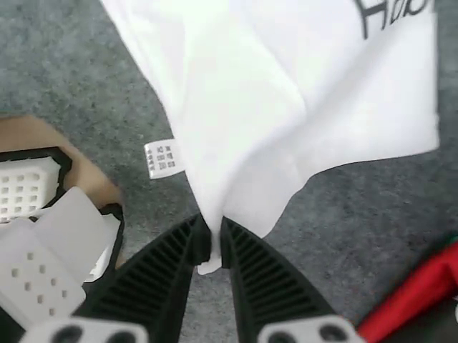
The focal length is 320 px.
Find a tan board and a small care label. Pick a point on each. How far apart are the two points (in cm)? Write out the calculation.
Tan board: pixel (43, 143), depth: about 21.3 cm
Small care label: pixel (161, 158), depth: about 20.5 cm
Offset across the image: about 8.0 cm
Depth offset = 21.3 - 20.5 = 0.8 cm
Distance = sqrt(offset across the image^2 + depth offset^2) = sqrt(8.0^2 + 0.8^2) = 8.0 cm
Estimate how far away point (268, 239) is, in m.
0.221
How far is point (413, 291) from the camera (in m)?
0.212
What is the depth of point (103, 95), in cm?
19.2
